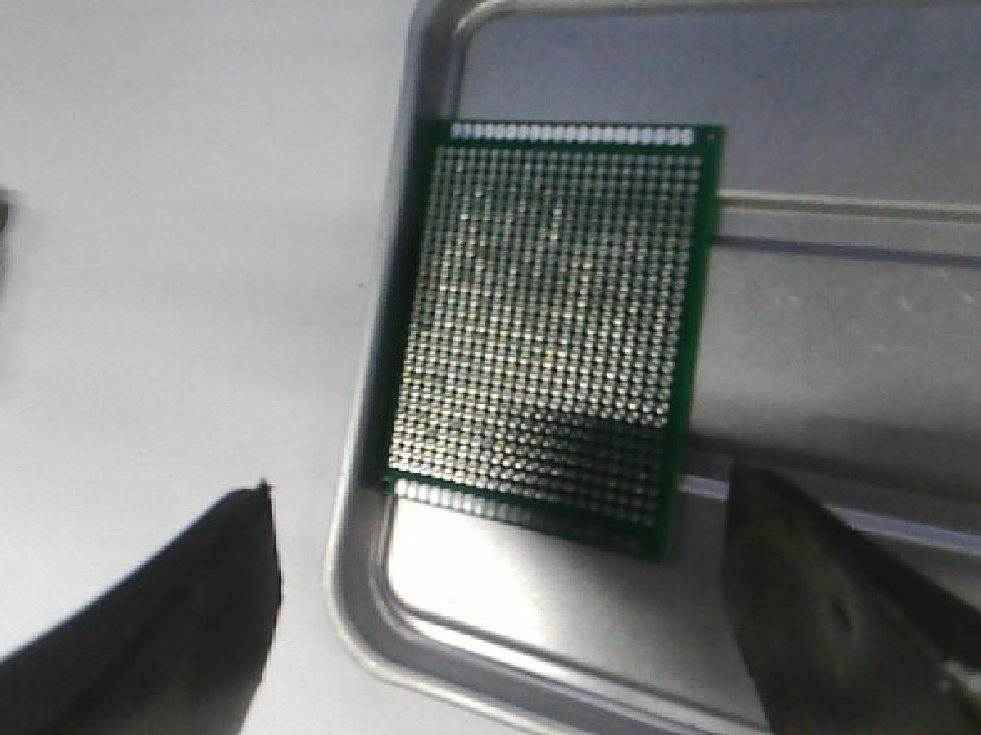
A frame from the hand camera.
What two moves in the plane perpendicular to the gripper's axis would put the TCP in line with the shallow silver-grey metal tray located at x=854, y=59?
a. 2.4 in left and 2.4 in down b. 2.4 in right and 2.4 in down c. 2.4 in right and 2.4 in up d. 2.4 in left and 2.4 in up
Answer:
c
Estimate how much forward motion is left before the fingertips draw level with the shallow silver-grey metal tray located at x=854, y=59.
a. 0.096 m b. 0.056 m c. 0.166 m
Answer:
b
